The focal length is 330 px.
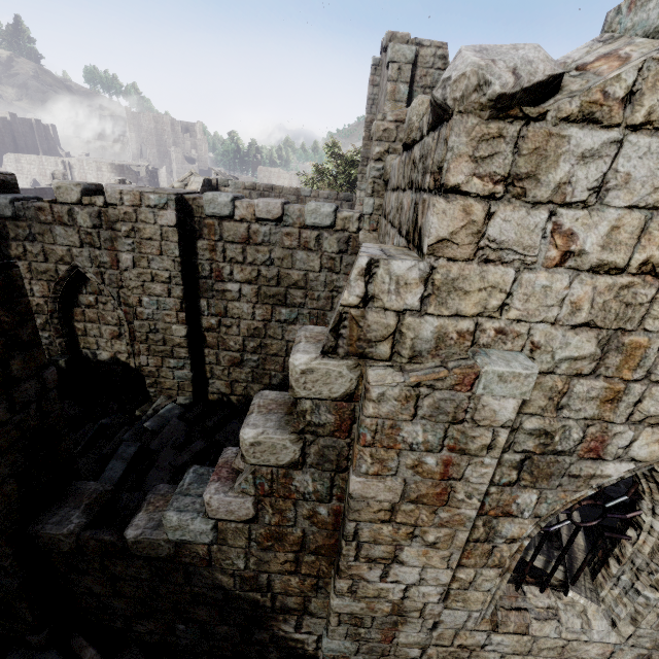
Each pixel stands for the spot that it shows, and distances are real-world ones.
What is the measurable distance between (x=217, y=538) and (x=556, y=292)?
4564 millimetres

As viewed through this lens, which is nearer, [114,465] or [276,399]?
[276,399]

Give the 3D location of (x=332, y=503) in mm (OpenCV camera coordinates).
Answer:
(29, 1978, 3756)

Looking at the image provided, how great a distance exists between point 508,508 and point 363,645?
2.75 metres

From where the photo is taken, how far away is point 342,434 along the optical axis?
11.0 feet

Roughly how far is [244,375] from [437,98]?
7.94 meters

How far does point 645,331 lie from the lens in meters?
2.77

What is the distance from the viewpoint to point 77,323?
9.03 meters

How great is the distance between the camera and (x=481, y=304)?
2721 mm

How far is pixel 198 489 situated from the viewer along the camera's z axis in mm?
4316

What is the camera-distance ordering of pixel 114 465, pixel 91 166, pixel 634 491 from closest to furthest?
pixel 634 491 < pixel 114 465 < pixel 91 166

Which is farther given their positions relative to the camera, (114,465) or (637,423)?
(114,465)

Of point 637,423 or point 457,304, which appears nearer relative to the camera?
point 457,304

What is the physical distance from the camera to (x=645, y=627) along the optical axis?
451cm

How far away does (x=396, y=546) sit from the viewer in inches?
138

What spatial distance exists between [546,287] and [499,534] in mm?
3040

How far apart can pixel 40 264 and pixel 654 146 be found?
11001mm

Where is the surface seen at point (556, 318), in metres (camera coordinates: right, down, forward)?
(1.90, -0.09, 2.75)

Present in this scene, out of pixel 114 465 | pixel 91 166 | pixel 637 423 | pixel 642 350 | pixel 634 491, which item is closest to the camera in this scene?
pixel 642 350

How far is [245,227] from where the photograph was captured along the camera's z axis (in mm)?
7441

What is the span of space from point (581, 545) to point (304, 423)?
5.87 m

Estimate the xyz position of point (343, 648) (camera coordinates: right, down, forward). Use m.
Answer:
(0.18, 4.21, 4.35)

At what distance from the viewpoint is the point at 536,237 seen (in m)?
2.49
